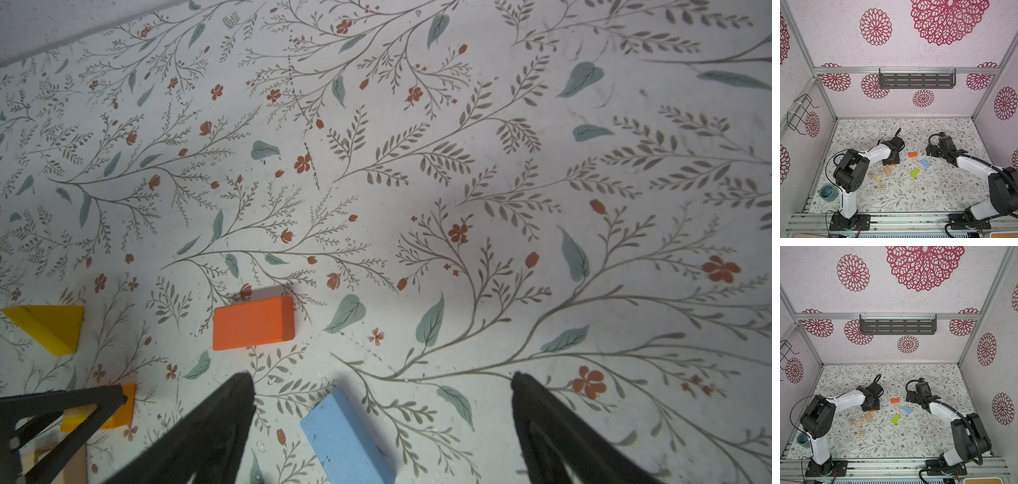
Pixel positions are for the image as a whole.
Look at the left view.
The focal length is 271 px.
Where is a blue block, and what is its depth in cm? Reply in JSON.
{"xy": [342, 440], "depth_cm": 16.4}
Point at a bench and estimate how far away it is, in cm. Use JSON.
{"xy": [542, 200], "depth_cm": 17.8}
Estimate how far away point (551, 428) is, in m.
0.073
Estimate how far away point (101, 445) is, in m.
0.225
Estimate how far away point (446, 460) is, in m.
0.160
